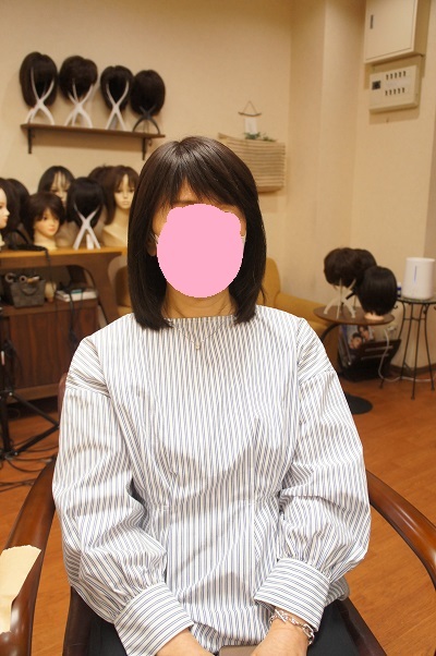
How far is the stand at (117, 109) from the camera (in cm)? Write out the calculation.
Edges: (126, 81), (126, 130)
True size ≈ 30.9 cm
Size in pixels = 130 - 81 = 49 px
Focal length ≈ 510 px
Depth = focal length × true size / size in pixels = 510 × 30.9 / 49 = 321.6 cm
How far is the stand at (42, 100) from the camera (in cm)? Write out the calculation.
Edges: (31, 69), (29, 123)
True size ≈ 31.2 cm
Size in pixels = √((31 - 29)² + (123 - 69)²) = 54 px
Depth = focal length × true size / size in pixels = 510 × 31.2 / 54 = 294.7 cm
